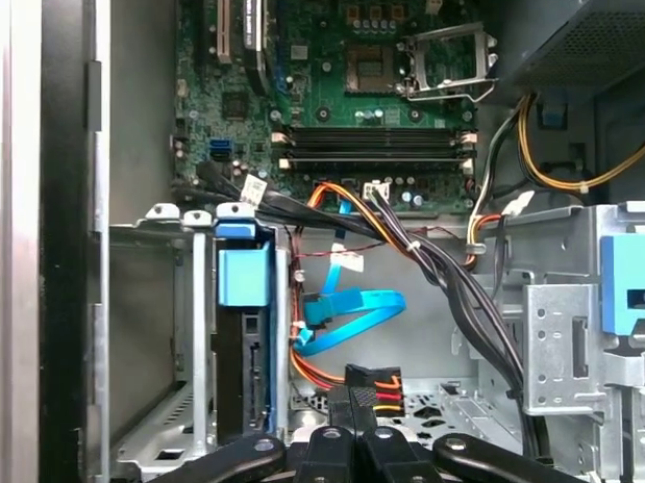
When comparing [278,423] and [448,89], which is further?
[448,89]

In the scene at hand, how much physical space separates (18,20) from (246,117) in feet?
0.721

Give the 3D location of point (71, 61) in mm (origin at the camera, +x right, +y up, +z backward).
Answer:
(-108, 78, -178)

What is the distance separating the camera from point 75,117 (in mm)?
177

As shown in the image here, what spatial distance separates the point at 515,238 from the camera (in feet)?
0.883

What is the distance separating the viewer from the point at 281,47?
33.7 cm

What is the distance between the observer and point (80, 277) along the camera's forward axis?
17.6 cm

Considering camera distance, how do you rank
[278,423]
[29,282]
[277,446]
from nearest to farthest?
[277,446] < [278,423] < [29,282]

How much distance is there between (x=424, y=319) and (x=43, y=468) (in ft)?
0.900

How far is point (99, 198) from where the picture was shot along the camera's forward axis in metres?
0.182

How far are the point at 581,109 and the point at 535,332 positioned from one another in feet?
0.832

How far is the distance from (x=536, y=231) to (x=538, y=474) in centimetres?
17.7

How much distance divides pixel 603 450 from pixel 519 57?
0.790ft

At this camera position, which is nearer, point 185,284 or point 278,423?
point 278,423

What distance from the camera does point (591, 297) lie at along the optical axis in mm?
189

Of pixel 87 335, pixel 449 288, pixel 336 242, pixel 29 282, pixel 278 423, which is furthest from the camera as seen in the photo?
pixel 29 282

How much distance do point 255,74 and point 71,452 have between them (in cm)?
23.6

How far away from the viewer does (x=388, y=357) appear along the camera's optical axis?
13.78 inches

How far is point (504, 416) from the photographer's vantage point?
0.287 m

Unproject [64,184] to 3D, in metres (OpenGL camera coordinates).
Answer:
(-0.111, 0.024, -0.176)

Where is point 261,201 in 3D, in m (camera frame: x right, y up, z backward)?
(-0.040, 0.026, -0.269)

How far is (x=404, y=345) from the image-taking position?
35.0 centimetres
